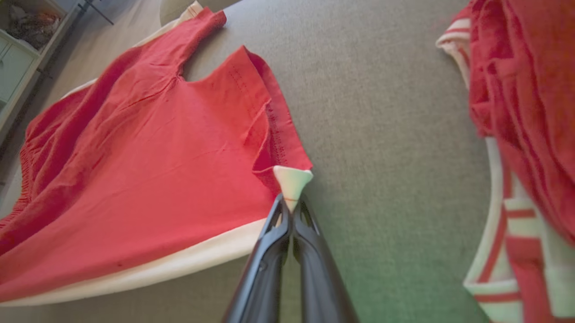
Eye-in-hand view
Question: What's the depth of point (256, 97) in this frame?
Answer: I'd say 16.5 centimeters.

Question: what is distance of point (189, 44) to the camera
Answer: About 23.4 centimeters.

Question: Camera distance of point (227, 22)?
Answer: I'd estimate 25.4 centimeters.

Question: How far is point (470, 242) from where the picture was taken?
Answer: 10.2 centimeters from the camera.

